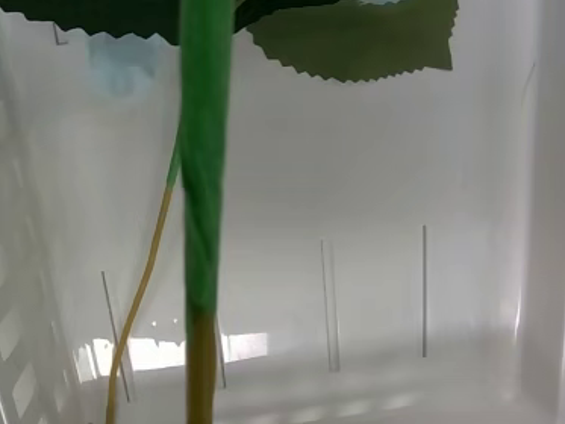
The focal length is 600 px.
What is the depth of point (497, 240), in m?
0.30
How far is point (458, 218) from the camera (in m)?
0.29
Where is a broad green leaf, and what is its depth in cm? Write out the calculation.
Location: (346, 40)
Opposite edges: (282, 63), (455, 15)
Size in the image = √((455 - 282)² + (63 - 15)²) = 180 px
True size ≈ 7.7 cm
Depth = focal length × true size / size in the image = 600 × 7.7 / 180 = 25.7 cm
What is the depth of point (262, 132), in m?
0.27
